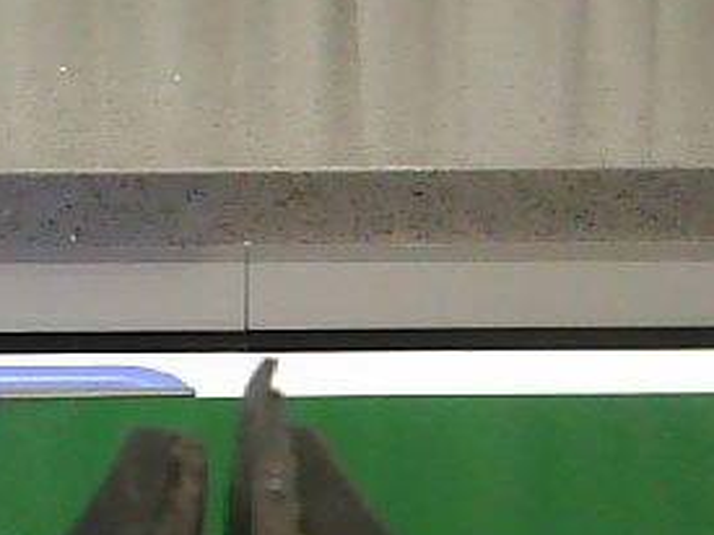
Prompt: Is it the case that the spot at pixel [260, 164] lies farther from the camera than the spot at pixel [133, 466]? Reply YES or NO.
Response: YES

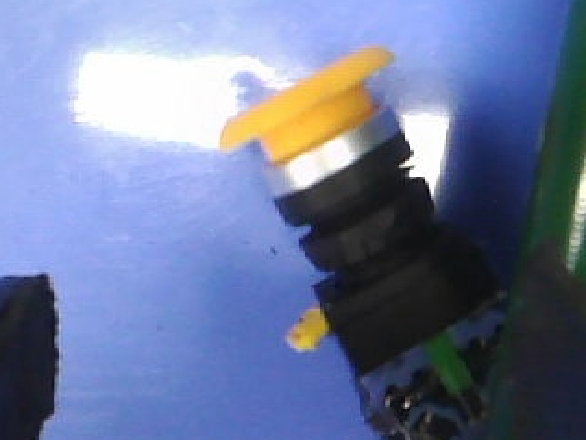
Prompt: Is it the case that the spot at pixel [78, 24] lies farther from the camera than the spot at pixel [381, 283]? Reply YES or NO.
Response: YES

